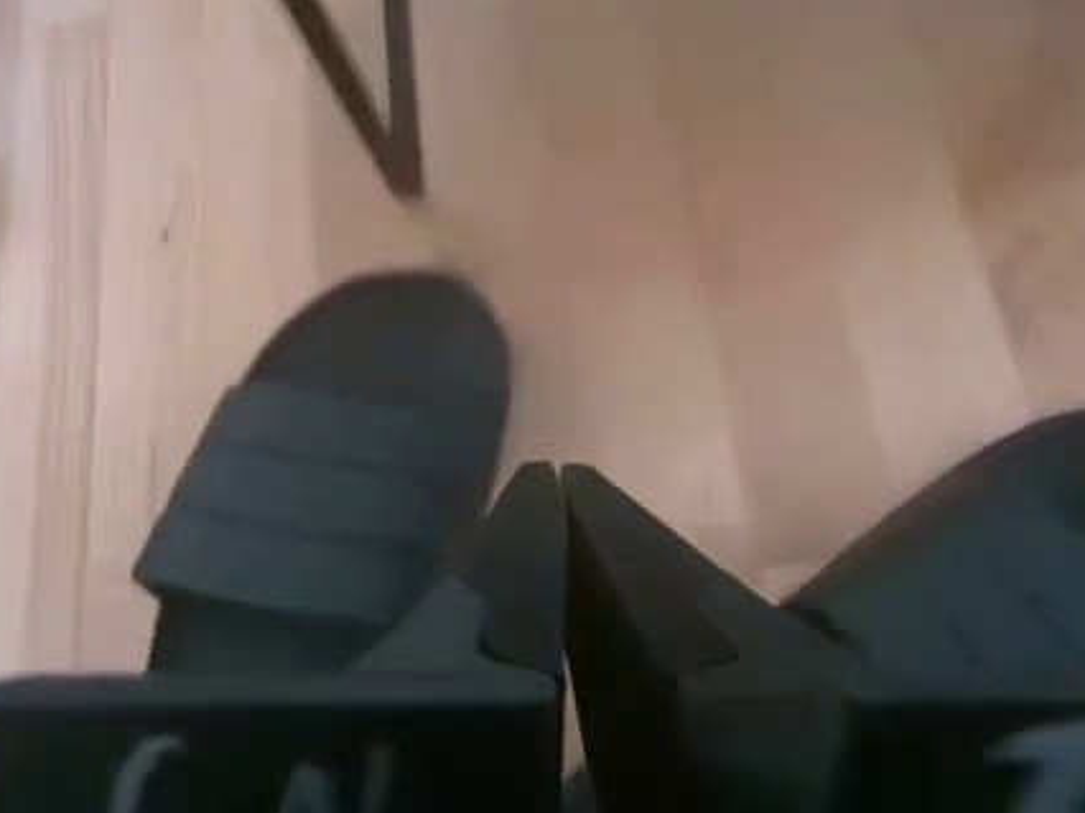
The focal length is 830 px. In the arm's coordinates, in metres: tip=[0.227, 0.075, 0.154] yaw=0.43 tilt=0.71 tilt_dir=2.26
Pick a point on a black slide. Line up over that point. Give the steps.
Black slide: pixel (1068, 564)
Where the gripper would land: (637, 593)
Offset right in the picture ≈ 0.106 m
Offset up in the picture ≈ 0.002 m
Picture right, in the arm's axes = (cos(yaw), sin(yaw)) = (cos(0.43), sin(0.43)) = (0.909, 0.417)
Picture up, in the arm's axes = (-sin(yaw), cos(yaw)) = (-0.417, 0.909)
Move = offset right × picture right + offset up × picture up = 0.106 × (0.909, 0.417) + 0.002 × (-0.417, 0.909) = (0.096, 0.046) m
New position = tip + move = (0.227, 0.075) + (0.096, 0.046) = (0.323, 0.121) m
Distance to move = √(0.096² + 0.046²) = 0.106 m
Already lined up (within 0.02 m)? 0.106 ≥ 0.02, so no
